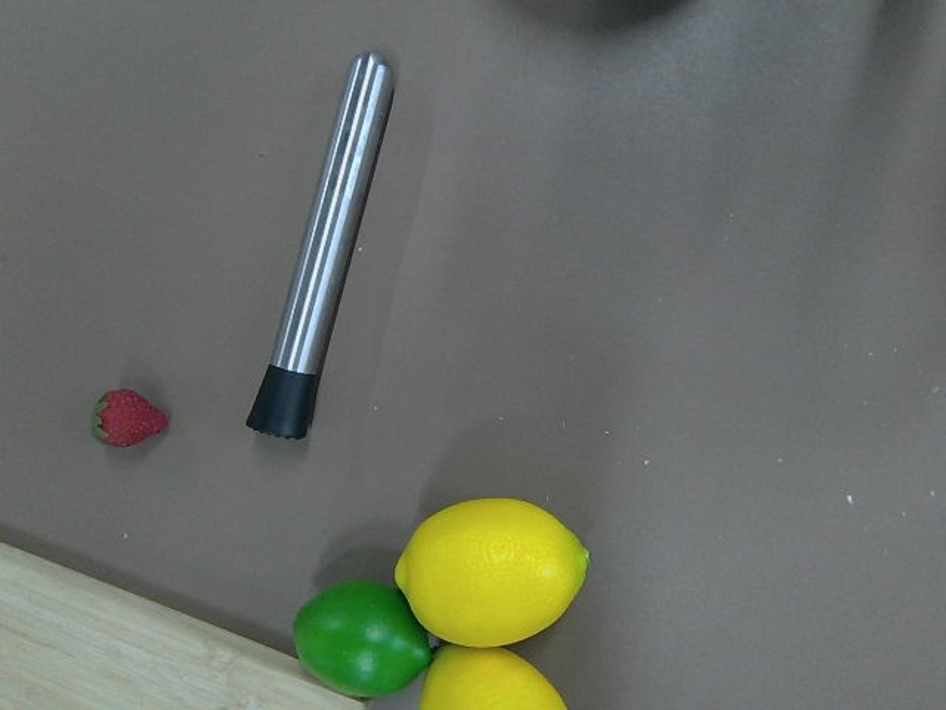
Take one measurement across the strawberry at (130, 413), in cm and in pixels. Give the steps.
True span ≈ 3.0 cm
Opposite edges: (130, 391), (130, 445)
Span in the image = 445 − 391 = 54 px
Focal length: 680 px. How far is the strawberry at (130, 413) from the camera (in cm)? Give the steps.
Depth = focal length × true span / span in the image = 680 × 3.0 / 54 = 37.8 cm
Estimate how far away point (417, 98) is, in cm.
37.1
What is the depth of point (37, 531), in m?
0.411
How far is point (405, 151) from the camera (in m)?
0.371
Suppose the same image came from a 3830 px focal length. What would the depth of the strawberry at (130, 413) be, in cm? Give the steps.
Depth = focal length × true span / span in the image = 3830 × 3.0 / 54 = 212.8 cm
